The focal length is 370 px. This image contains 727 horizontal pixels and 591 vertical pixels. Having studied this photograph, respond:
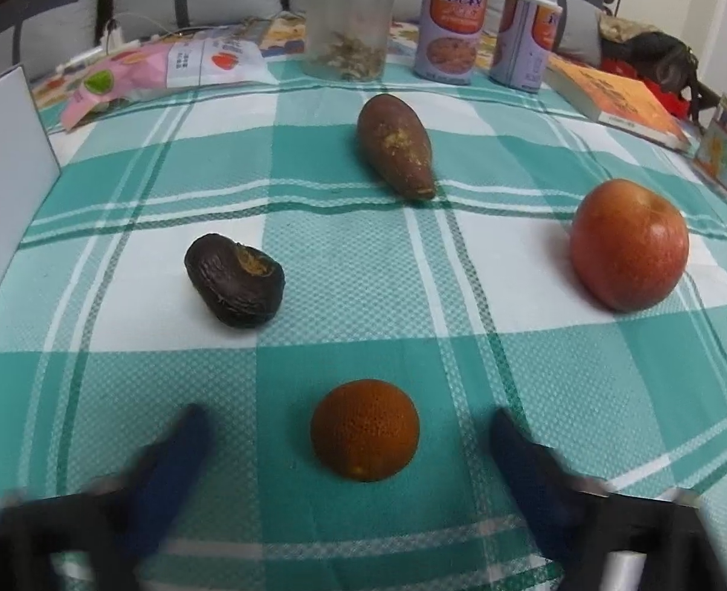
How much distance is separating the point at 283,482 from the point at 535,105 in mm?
400

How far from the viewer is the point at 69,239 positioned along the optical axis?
16.6cm

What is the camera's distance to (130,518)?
5.9cm

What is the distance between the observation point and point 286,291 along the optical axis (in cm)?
15.3

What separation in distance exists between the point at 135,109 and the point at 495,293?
0.34 meters

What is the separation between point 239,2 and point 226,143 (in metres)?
0.96

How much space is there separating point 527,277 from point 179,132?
0.26 m

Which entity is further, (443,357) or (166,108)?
(166,108)

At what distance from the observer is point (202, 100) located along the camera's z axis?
0.28 m

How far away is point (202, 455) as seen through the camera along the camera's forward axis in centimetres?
10.2

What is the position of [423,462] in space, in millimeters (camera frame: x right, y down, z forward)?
(20, 55, 114)

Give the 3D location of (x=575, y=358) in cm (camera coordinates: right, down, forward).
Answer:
(9.4, 2.7, 14.4)

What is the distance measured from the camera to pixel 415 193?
18.6cm

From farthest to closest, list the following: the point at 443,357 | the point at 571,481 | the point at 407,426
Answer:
the point at 443,357 → the point at 407,426 → the point at 571,481

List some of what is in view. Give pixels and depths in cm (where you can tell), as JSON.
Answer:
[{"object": "green-and-white checked cloth", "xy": [352, 280], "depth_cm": 15.9}, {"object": "orange book", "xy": [617, 102], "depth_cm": 34.5}, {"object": "dark wrinkled fruit", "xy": [234, 280], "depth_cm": 12.2}, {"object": "clear jar", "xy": [350, 23]}, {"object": "brown sweet potato", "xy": [394, 144], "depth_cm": 18.5}, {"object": "red apple", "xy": [628, 243], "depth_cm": 13.5}]

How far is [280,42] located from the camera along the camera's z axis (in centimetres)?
65.9

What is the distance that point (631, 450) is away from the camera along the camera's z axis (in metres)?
0.12

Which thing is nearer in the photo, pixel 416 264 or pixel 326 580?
pixel 326 580
